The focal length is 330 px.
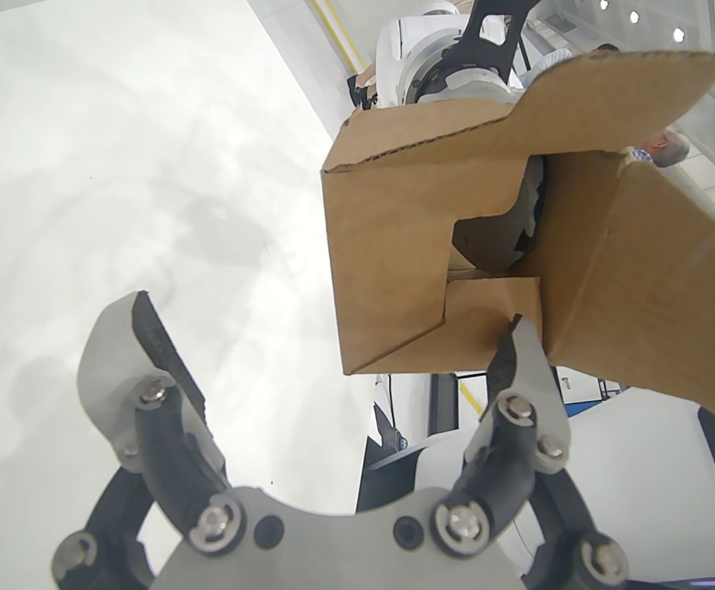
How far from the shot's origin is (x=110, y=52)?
28.4 centimetres

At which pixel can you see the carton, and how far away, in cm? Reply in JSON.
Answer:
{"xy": [390, 257], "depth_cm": 10.0}

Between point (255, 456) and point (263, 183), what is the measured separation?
33.1 centimetres

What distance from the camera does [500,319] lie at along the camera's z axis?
12.2 centimetres

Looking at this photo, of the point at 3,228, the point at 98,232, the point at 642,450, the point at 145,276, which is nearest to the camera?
the point at 3,228

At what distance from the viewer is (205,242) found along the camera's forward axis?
32.9 cm

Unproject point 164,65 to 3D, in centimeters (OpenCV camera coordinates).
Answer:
(-20.7, -24.7, 33.5)

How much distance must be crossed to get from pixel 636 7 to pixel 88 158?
21.452 feet

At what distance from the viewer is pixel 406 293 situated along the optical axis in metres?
0.109

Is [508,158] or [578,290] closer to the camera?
[508,158]

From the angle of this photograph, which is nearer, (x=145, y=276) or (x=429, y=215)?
(x=429, y=215)

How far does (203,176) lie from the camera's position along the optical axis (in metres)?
0.348

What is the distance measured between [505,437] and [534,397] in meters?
0.021

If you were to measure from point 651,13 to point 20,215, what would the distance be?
20.993ft

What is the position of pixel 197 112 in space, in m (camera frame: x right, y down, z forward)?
(-0.181, -0.208, 0.361)

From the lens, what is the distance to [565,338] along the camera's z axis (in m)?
0.115

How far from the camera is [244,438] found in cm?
31.0

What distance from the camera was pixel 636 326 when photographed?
0.093m
